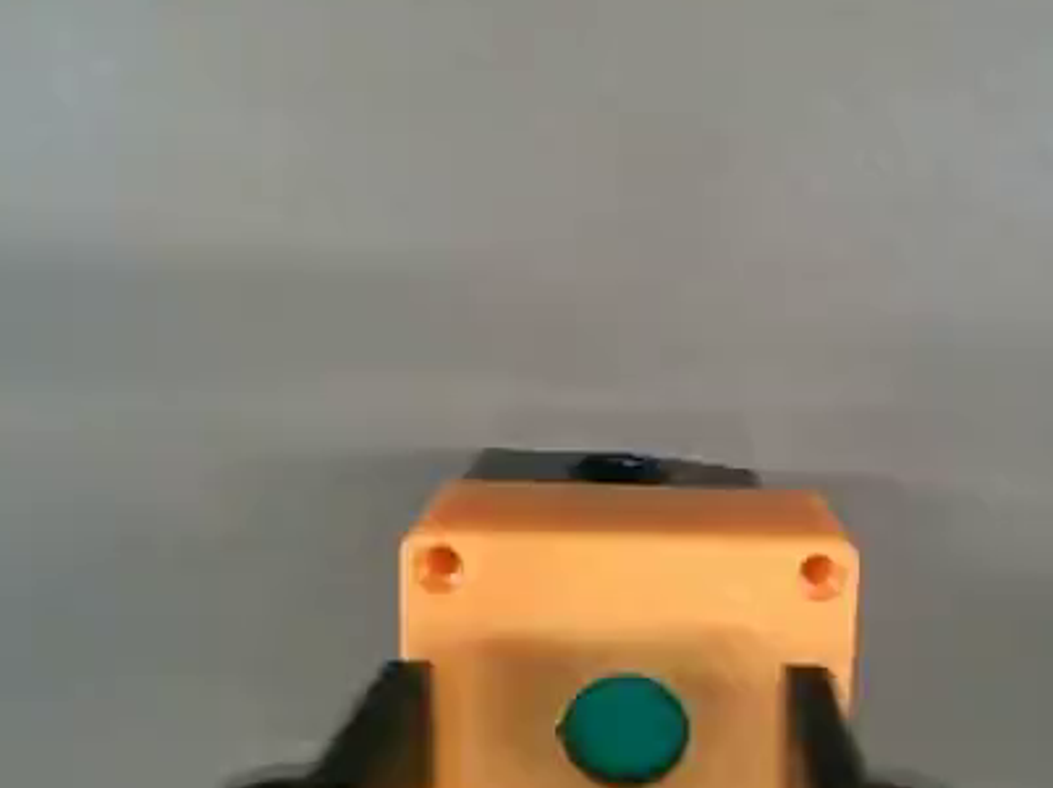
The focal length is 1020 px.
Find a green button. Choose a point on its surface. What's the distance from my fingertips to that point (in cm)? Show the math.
Where the fingertips would meet: pixel (610, 708), depth ≈ 15.6 cm
Green button: pixel (624, 731), depth ≈ 17.2 cm
Forward = object depth - fingertip depth = 17.2 - 15.6 = 1.6 cm
Right of the fingertips ≈ 0.1 cm
Down from the fingertips ≈ 0.9 cm
Total distance = √(forward² + right² + down²) = √(1.6² + 0.1² + 0.9²) = 1.8 cm
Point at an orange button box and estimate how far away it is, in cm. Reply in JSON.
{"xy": [624, 637], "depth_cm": 17.0}
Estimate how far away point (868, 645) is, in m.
0.260
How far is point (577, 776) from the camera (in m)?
0.173
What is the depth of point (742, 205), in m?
0.244
